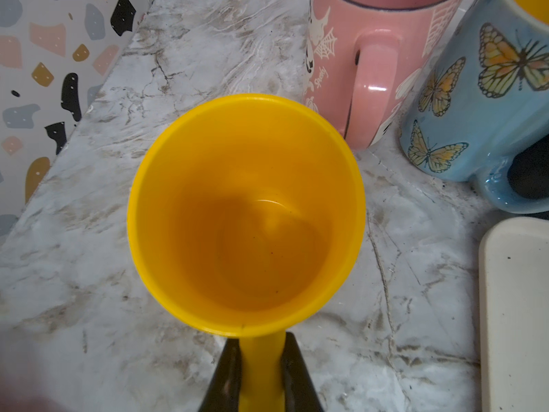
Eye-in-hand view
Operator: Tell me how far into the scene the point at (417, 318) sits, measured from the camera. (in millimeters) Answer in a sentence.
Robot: The point at (417, 318) has a depth from the camera of 175 millimeters.
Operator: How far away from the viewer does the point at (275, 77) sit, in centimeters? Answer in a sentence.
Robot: The distance between the lens and the point at (275, 77) is 27.2 centimeters.
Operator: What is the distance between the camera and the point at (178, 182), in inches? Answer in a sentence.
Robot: The point at (178, 182) has a depth from the camera of 3.8 inches.
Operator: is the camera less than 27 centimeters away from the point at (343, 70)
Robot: Yes
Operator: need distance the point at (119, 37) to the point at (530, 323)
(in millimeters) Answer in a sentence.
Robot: Between the point at (119, 37) and the point at (530, 323), the distance is 571 millimeters.
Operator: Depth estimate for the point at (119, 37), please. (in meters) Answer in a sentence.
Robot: The point at (119, 37) has a depth from the camera of 0.365 meters.
